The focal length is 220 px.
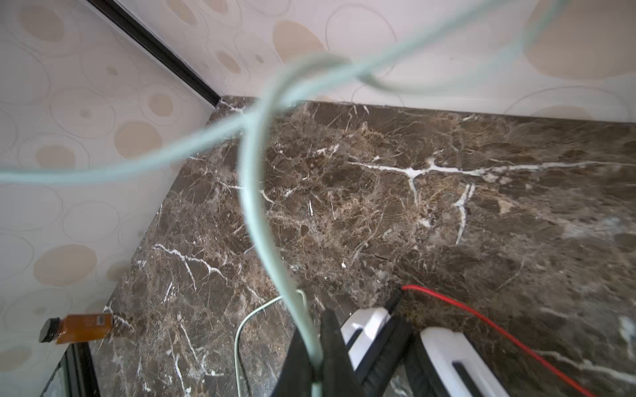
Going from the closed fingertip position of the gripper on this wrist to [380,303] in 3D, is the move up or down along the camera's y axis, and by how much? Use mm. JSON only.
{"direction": "down", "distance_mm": 71}

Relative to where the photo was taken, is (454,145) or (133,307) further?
(133,307)

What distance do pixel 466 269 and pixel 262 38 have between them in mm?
434

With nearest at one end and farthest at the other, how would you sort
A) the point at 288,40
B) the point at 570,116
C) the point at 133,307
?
the point at 570,116 < the point at 288,40 < the point at 133,307

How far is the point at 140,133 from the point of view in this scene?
0.60 metres

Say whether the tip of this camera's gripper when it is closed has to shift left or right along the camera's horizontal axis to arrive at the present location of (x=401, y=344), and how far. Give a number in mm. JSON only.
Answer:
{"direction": "right", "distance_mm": 71}

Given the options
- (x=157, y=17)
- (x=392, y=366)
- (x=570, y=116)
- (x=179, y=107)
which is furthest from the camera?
(x=179, y=107)

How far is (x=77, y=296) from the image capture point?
1.930 ft

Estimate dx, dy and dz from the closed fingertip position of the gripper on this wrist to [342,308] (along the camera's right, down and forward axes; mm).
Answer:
(33, 86, 193)

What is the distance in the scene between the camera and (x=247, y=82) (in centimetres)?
54.0

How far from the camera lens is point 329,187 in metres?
0.36

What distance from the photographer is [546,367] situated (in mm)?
188

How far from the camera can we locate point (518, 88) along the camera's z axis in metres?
0.25

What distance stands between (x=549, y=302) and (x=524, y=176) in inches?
4.64

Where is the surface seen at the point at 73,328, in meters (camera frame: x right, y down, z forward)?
(-0.524, 0.267, 0.478)

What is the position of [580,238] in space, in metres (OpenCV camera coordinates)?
(0.242, 0.037, 0.205)

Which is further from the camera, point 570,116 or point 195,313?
point 195,313

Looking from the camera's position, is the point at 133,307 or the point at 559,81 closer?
the point at 559,81

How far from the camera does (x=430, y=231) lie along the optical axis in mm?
268

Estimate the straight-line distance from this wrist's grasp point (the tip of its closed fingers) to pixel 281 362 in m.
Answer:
0.27

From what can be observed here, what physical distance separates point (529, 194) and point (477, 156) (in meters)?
0.06

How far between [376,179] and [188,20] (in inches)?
17.88

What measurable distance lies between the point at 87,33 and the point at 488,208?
0.81 meters

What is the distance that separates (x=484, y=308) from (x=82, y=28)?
0.85 metres

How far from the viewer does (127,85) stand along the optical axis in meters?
0.56

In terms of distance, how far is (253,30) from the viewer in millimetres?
369

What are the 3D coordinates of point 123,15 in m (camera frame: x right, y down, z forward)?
(-0.436, -0.379, 0.499)
